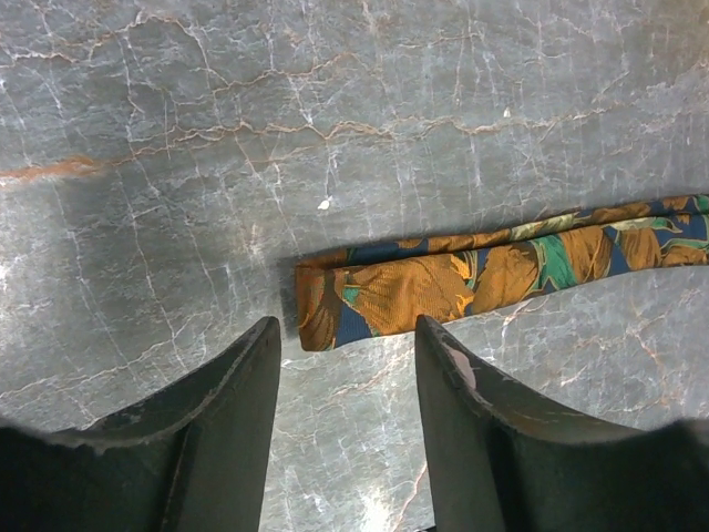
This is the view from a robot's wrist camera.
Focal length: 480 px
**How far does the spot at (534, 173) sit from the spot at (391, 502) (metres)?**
0.179

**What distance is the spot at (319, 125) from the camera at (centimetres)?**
18.3

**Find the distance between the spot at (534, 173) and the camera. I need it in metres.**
0.245

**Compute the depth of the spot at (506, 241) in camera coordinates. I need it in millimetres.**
234

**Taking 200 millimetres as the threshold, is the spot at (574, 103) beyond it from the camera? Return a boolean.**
true

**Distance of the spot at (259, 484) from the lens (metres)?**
0.113

